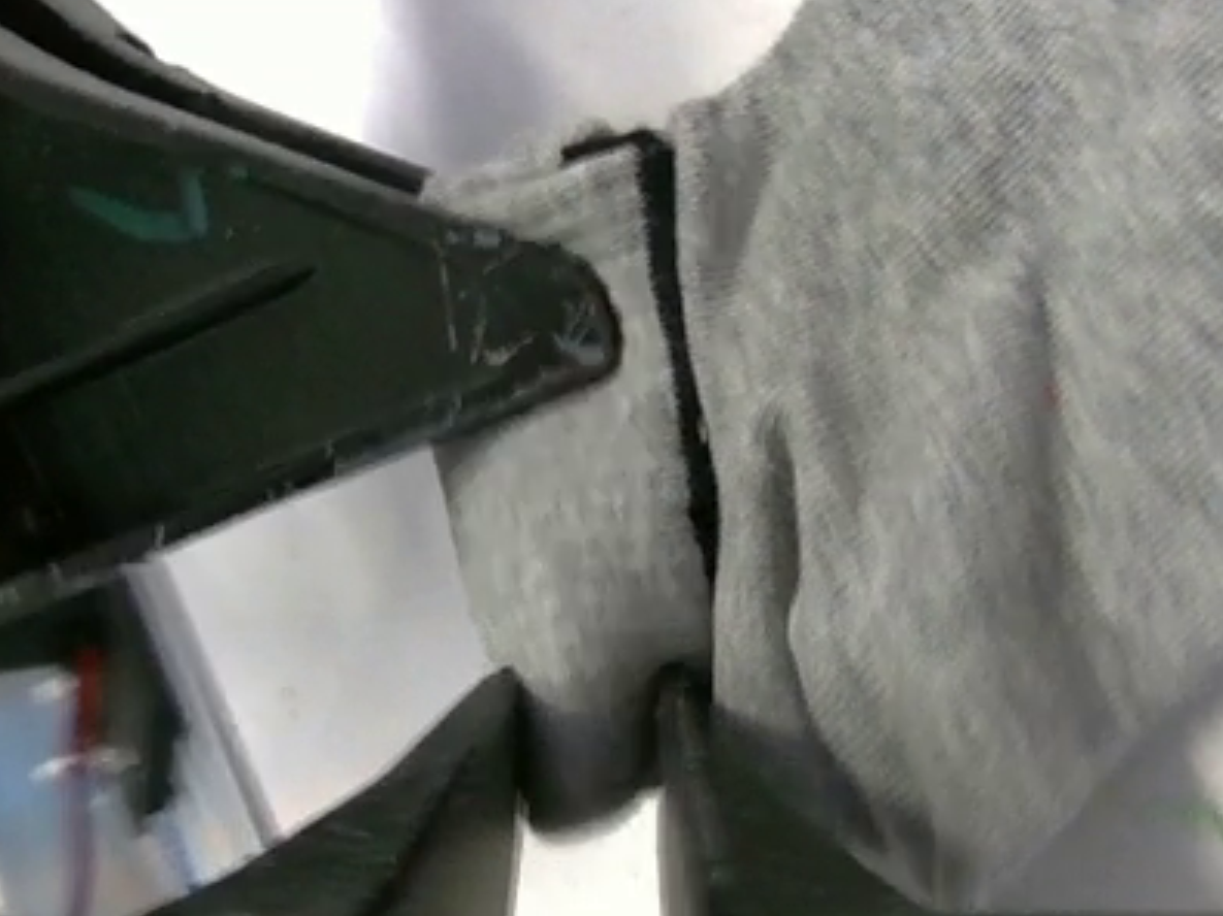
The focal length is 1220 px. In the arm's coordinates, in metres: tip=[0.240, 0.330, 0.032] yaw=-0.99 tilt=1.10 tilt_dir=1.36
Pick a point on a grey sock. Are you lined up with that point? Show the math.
Grey sock: pixel (1137, 230)
Where the gripper would land if lowered straight down: (591, 707)
Error right in the image: about 0.060 m
Error up in the image: about 0.054 m
Image right, in the arm's axes = (cos(yaw), sin(yaw)) = (cos(-0.99), sin(-0.99)) = (0.549, -0.836)
Image up, in the arm's axes = (-sin(yaw), cos(yaw)) = (0.836, 0.549)
Move = error right * image right + error up * image up = 0.060 * (0.549, -0.836) + 0.054 * (0.836, 0.549) = (0.078, -0.021) m
Goal = tip + move = (0.240, 0.330) + (0.078, -0.021) = (0.318, 0.309) m
Distance to move = sqrt(0.078^2 + (-0.021)^2) = 0.081 m
Lined up (within 0.02 m)? 0.081 >= 0.02, so no
